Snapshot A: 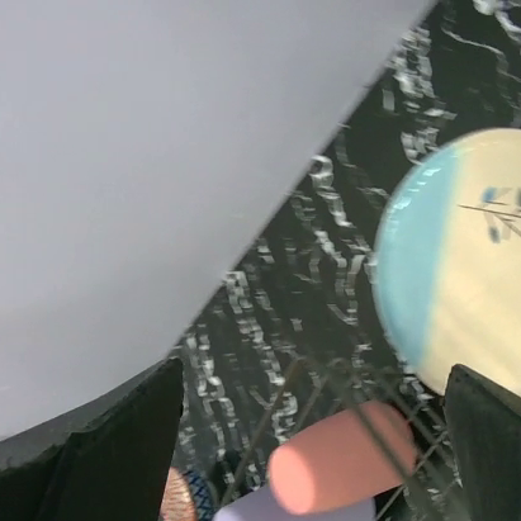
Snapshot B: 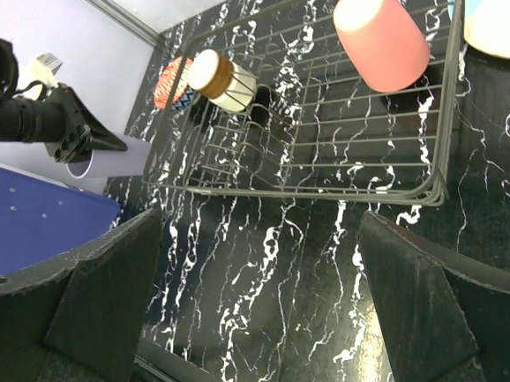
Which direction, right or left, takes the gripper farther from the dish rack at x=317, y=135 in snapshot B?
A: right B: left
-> B
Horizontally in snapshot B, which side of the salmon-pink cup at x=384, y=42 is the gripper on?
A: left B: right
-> A
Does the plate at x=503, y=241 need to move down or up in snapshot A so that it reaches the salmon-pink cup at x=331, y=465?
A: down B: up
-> A
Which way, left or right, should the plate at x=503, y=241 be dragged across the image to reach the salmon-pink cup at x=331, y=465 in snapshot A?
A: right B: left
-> B
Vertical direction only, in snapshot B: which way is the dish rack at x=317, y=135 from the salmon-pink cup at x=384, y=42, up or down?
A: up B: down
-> B
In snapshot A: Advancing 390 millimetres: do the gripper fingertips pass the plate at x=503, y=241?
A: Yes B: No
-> A
